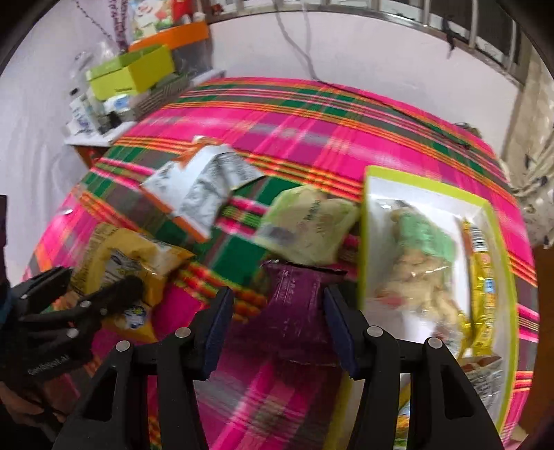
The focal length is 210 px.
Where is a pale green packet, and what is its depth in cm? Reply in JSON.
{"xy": [304, 227], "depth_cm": 15.4}
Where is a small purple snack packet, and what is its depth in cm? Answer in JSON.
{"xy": [291, 330], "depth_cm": 10.8}
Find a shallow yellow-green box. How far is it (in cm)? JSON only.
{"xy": [137, 77], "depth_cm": 32.7}
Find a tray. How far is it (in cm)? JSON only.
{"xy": [445, 204], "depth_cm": 15.9}
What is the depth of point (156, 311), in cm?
14.4
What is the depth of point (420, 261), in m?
0.103
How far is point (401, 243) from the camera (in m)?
0.110
